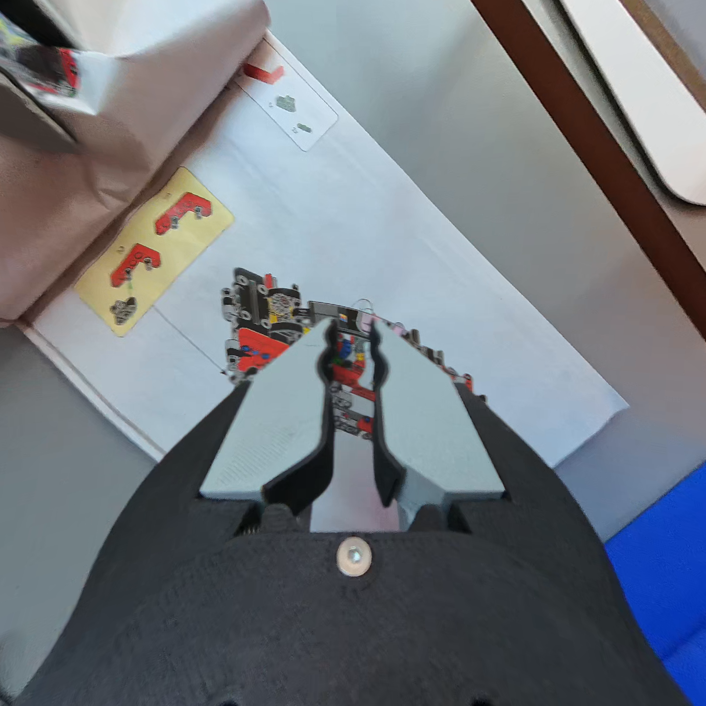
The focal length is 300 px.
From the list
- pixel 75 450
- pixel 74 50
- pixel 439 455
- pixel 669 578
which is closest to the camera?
pixel 439 455

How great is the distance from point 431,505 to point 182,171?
0.584 ft

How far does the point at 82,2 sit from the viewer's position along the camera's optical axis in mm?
121

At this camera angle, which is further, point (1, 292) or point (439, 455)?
point (1, 292)

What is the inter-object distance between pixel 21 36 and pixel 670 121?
28.9 cm

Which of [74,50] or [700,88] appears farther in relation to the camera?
[700,88]

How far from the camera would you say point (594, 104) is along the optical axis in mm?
150

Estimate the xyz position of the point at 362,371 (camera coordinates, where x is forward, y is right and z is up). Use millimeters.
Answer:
(155, 5, -10)

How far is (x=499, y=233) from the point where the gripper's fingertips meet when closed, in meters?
0.090

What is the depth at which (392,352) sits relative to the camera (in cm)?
11.0

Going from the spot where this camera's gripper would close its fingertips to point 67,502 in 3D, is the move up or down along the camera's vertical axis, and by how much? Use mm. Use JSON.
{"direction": "down", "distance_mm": 95}

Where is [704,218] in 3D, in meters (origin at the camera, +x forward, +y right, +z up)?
(0.154, 0.183, 0.070)

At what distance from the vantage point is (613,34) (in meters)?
0.144

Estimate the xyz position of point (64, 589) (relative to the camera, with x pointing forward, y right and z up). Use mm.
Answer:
(163, -159, -131)

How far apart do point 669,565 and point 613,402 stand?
0.075m

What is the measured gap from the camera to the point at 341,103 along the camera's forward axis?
0.483 feet

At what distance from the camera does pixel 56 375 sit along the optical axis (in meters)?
0.155

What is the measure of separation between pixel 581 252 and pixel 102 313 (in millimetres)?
248

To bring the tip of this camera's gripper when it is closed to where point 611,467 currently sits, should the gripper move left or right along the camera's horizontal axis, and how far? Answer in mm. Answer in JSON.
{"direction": "right", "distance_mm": 143}

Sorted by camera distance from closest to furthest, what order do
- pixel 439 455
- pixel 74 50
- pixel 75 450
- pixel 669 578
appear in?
pixel 439 455 → pixel 74 50 → pixel 669 578 → pixel 75 450

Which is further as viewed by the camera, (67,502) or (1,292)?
(67,502)

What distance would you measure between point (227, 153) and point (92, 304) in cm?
10.1

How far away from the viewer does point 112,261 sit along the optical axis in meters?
0.148

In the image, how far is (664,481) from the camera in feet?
0.540

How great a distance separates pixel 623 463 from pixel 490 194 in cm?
16.3

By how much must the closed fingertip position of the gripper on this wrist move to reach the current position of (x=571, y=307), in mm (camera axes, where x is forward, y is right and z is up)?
(4, 116, 10)

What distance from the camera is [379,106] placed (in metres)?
0.148
